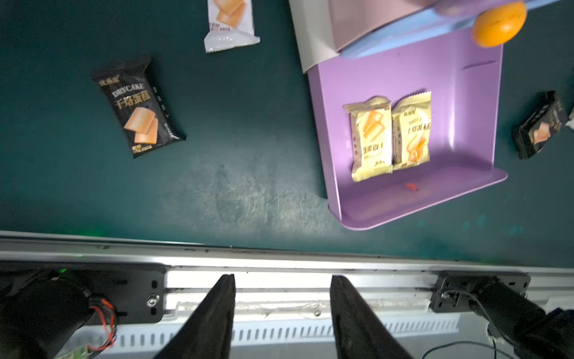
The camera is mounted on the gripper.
Q: If the gripper visits the white packet near 232,33 and then comes home, is the homeward part of the trip rightward as seen from the wrist camera? Return JSON.
A: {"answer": "yes"}
Q: Turning the photo 90 degrees so its left edge becomes the bottom, would the white packet near 232,33 be below or above the gripper? Return JSON.
A: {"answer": "below"}
